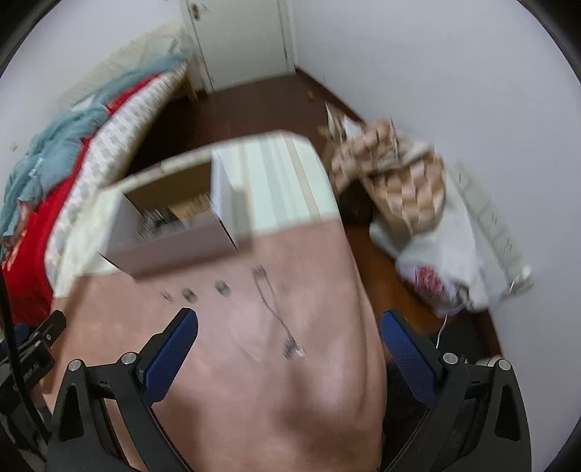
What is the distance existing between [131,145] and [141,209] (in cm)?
54.5

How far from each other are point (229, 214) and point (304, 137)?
105.6 cm

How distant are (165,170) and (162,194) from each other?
4.96 inches

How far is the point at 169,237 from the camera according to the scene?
22.7 cm

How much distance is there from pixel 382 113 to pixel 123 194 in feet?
3.537

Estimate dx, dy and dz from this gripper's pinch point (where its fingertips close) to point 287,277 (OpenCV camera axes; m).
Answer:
(-0.003, -0.001, 0.129)

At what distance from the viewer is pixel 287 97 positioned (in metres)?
1.470

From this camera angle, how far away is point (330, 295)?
242mm

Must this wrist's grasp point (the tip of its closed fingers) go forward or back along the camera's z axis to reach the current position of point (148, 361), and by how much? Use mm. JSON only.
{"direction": "back", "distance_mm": 67}

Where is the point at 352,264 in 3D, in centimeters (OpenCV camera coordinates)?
(7.9, 2.2, 27.0)

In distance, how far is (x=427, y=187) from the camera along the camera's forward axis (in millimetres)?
558

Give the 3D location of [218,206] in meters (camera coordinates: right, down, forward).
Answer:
(-0.076, -0.044, 0.229)

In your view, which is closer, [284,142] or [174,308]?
[174,308]

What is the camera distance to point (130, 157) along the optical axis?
63.5 cm

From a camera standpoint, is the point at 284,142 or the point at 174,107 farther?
the point at 174,107

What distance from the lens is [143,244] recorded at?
223mm

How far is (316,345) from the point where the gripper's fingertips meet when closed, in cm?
11.3

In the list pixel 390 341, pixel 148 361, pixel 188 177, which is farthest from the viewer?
pixel 188 177

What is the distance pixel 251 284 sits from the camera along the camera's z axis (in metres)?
0.259

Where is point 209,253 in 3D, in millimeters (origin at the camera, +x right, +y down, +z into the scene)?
(-102, 8, 275)

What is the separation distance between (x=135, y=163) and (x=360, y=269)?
1586mm

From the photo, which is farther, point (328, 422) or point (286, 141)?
point (286, 141)

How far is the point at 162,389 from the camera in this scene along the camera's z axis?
6.2 cm

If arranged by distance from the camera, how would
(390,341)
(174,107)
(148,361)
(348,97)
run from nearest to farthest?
(148,361)
(390,341)
(348,97)
(174,107)

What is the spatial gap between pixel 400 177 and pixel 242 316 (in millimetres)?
643

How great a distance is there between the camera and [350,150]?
617 mm

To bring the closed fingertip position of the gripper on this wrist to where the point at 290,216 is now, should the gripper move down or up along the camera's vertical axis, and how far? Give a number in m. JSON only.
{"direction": "up", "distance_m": 0.077}
